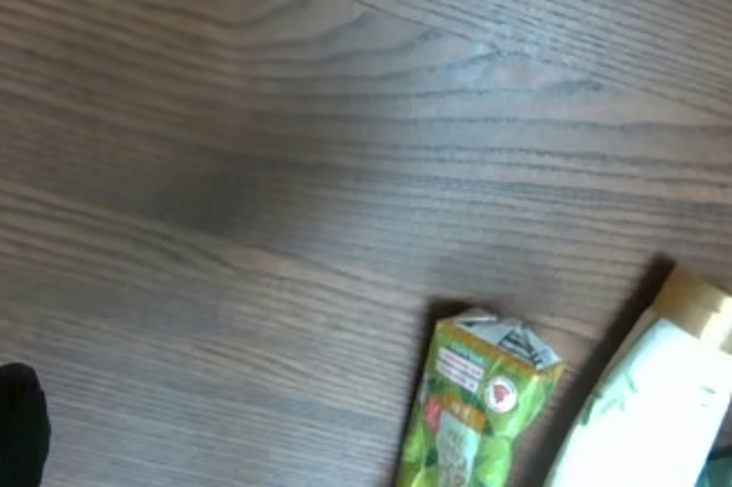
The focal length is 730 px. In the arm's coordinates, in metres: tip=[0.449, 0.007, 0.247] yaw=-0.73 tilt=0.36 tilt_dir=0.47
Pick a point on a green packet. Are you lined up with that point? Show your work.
Green packet: at (492, 370)
Where the gripper would land: (340, 160)
Error right in the image ≈ 0.063 m
Error up in the image ≈ -0.084 m
Image right, in the arm's axes = (cos(yaw), sin(yaw)) = (cos(-0.73), sin(-0.73)) = (0.745, -0.667)
Image up, in the arm's axes = (-sin(yaw), cos(yaw)) = (0.667, 0.745)
Move = error right * image right + error up * image up = 0.063 * (0.745, -0.667) + (-0.084) * (0.667, 0.745) = (-0.009, -0.105) m
Goal = tip + move = (0.449, 0.007) + (-0.009, -0.105) = (0.440, -0.098) m
Length of the move = sqrt((-0.009)^2 + (-0.105)^2) = 0.105 m
Lined up (within 0.02 m)? 0.105 >= 0.02, so no
